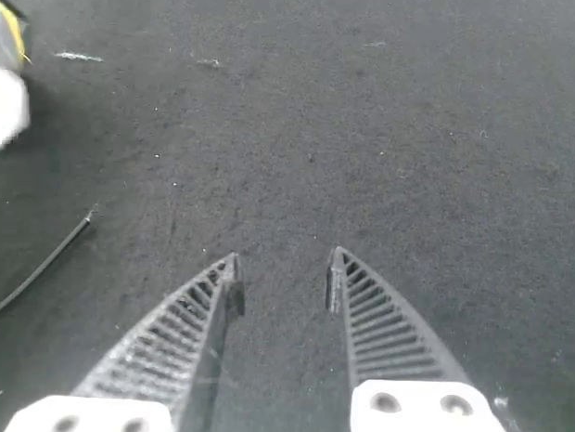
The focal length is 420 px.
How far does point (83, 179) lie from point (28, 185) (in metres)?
0.030

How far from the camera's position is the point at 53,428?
0.239 feet

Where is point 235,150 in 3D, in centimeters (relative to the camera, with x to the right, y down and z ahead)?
(-3.1, -4.0, 25.1)

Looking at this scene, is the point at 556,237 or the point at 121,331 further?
the point at 556,237

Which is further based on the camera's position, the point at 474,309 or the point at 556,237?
the point at 556,237

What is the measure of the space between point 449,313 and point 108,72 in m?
0.258

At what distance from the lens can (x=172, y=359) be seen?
0.091 m

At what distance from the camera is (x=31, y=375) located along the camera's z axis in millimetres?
183

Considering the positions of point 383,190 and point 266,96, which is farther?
point 266,96

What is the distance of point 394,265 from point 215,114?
14.4 centimetres

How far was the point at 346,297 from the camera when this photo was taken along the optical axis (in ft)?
0.371

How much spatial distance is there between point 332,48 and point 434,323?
0.661 feet

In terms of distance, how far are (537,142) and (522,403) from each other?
0.154m

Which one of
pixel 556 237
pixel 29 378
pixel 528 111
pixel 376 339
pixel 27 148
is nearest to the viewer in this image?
pixel 376 339

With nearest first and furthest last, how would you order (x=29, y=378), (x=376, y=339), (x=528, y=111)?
1. (x=376, y=339)
2. (x=29, y=378)
3. (x=528, y=111)

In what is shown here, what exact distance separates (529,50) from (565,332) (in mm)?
204

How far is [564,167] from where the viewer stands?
0.811ft

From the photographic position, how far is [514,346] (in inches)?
7.59

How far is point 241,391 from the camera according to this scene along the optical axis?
0.181 metres

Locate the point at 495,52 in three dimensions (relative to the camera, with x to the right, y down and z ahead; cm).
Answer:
(14.6, -11.5, 30.0)

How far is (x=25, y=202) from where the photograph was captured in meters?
0.229

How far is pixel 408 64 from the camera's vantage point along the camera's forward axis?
0.293 m

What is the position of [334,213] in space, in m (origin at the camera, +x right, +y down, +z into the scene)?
(0.025, -0.002, 0.229)
